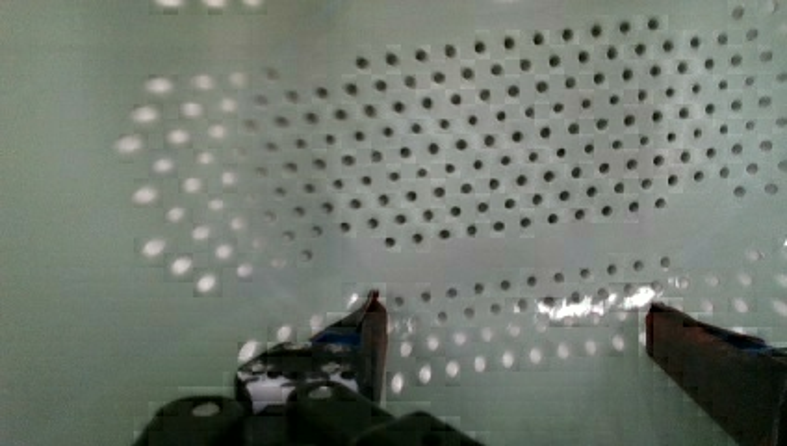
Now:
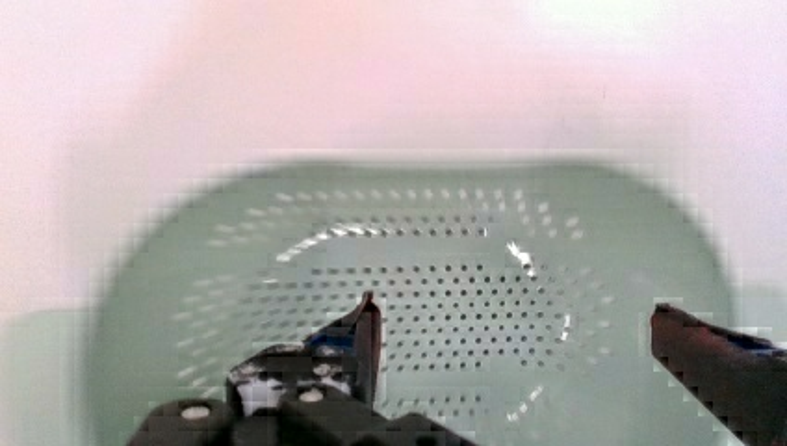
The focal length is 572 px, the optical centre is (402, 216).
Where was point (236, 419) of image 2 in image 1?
on the gripper
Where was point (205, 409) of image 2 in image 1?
on the gripper
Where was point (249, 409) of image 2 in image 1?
on the gripper
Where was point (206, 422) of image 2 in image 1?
on the gripper
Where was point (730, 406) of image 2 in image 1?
on the gripper
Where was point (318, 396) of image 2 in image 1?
on the gripper
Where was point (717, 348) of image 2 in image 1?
on the gripper
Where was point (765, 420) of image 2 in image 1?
on the gripper
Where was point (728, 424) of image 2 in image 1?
on the gripper
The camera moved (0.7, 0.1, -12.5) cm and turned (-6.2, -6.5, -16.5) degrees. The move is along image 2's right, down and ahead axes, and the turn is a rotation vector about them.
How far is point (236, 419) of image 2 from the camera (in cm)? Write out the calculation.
In image 1: it moves with the camera, so can't triangulate
Estimated depth ≈ 9.8 cm
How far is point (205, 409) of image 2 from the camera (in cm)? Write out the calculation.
In image 1: it moves with the camera, so can't triangulate
Estimated depth ≈ 9.6 cm
